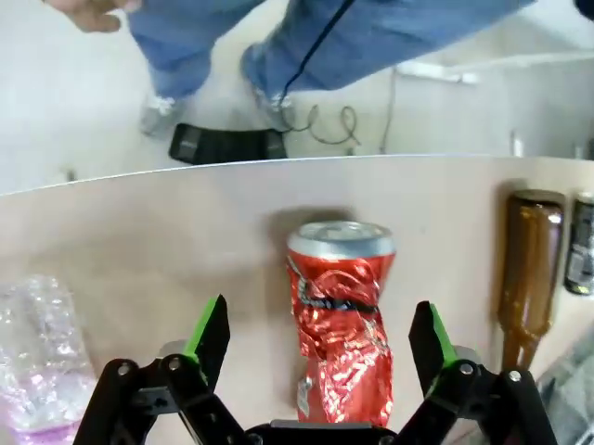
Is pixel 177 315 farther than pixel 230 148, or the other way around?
pixel 230 148

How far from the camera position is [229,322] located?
168 mm

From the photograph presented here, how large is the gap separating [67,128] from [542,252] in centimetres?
105.3

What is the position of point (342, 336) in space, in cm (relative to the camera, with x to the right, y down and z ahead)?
(2.1, 4.9, 14.5)

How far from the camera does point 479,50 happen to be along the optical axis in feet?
4.24

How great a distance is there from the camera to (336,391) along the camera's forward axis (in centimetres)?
14.6

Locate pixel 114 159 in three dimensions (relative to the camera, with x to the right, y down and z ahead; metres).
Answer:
(-0.518, -0.192, 0.846)

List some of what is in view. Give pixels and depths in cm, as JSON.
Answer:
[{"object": "crushed red can", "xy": [339, 324], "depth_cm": 14.5}]

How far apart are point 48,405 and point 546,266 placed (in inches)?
12.27

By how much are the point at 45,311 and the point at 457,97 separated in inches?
60.34

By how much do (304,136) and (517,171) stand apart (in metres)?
0.87

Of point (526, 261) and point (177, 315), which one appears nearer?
point (177, 315)

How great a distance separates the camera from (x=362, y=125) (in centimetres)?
113.0

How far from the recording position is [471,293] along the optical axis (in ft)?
0.77

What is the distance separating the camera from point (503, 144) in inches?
56.46

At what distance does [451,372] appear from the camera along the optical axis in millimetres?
91

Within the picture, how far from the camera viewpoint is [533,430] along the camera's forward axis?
2.42 inches

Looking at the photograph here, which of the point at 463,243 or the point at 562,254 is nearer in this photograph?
the point at 463,243
